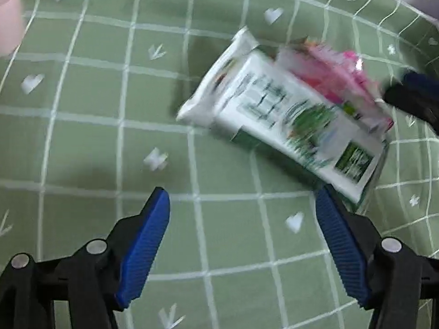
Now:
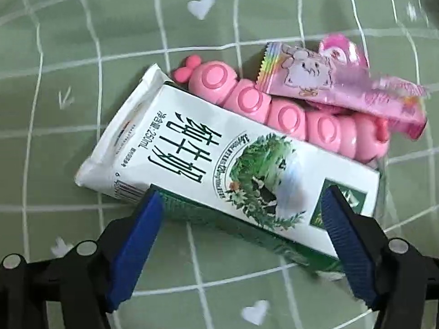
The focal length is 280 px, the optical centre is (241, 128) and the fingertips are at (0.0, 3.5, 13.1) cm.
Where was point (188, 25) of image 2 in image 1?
[260, 24]
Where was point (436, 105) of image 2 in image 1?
[403, 112]
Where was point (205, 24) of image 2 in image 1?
[271, 27]
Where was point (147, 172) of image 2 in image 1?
[237, 115]
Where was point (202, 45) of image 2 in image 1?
[267, 39]
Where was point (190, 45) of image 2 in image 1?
[260, 38]
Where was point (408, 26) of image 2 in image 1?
[389, 58]
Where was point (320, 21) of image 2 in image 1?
[335, 44]
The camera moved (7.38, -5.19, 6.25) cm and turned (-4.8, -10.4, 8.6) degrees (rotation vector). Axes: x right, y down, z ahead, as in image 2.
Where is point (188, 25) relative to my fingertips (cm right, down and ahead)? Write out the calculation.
Match in image 1: (260, 24)
Lens distortion: small
Corrected for the turn = (260, 24) rotated by (4.8, 10.4, -8.6) degrees = (295, -12)
Disparity in x = 295 - 188 = 107 px
Pixels from centre = 295 - 241 = 54 px
Depth = (focal length * move right - pixels from centre * move ahead) / disparity = (280 * 7.38 - 54 * 6.25) / 107 = (2066.4 - 337.5) / 107 = 1728.9 / 107 = 16.2 cm
Right of the camera: about -3.3 cm
Down from the camera: about -6.3 cm
From the fingertips = (right, down, depth) - fingertips = (-3.3, -6.3, 16.2) - (0.0, 3.5, 13.1) = (-3.3, -9.8, 3.1) cm
Is that point where the fingertips would close? no
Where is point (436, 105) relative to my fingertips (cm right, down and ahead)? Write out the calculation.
Match in image 1: (403, 112)
Lens distortion: large, but it has little effect on this depth
Corrected for the turn = (403, 112) rotated by (4.8, 10.4, -8.6) degrees = (475, 52)
Disparity in y = 52 - 105 = -53 px
Pixels from centre = 52 - 128 = -76 px
Depth = (focal length * move down - pixels from centre * move ahead) / disparity = (280 * (-5.19) - (-76) * 6.25) / (-53) = (-1453.2 - (-475)) / (-53) = -978.2 / (-53) = 18.5 cm
Right of the camera: about 15.8 cm
Down from the camera: about -1.8 cm
From the fingertips = (right, down, depth) - fingertips = (15.8, -1.8, 18.5) - (0.0, 3.5, 13.1) = (15.8, -5.3, 5.4) cm
Is that point where the fingertips would close? no
